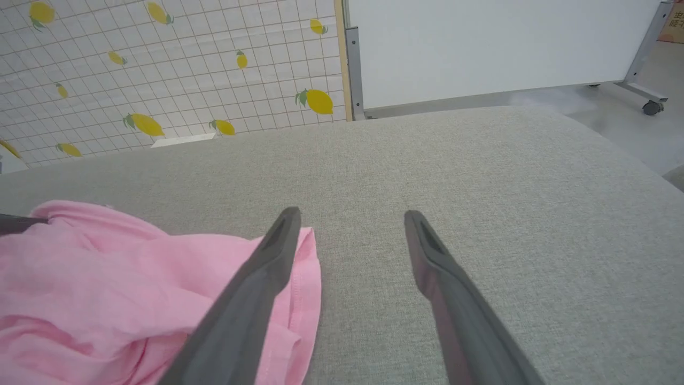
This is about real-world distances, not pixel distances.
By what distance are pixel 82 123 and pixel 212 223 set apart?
1.029 metres

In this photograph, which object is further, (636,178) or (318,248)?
(636,178)

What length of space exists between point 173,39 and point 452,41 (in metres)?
0.889

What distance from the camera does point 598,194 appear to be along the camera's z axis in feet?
0.749

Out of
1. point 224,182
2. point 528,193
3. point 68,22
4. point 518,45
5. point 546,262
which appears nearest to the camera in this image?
point 546,262

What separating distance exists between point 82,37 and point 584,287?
1.154 metres

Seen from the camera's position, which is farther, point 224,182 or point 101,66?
point 101,66

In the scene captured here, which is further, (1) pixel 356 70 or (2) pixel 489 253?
(1) pixel 356 70

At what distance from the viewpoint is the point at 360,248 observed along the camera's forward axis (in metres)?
0.205

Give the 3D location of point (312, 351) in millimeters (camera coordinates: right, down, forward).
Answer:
(-17, 96, 157)

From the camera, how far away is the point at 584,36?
91.1 cm

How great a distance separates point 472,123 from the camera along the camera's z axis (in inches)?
13.83

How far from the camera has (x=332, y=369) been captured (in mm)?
149

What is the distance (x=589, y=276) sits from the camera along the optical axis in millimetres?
170

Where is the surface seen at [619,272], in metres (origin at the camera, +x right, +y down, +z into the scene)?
(0.189, 0.056, 0.170)

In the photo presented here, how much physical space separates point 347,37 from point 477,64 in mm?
500

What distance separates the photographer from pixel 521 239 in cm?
19.8

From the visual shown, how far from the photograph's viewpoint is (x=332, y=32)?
2.419ft

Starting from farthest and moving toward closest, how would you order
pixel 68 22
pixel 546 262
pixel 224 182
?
pixel 68 22
pixel 224 182
pixel 546 262

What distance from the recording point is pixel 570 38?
916 millimetres

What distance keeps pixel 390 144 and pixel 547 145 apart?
0.177m

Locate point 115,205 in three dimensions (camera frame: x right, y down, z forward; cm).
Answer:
(-25.0, 1.6, 28.5)

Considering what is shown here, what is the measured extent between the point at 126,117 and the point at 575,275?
116.7cm
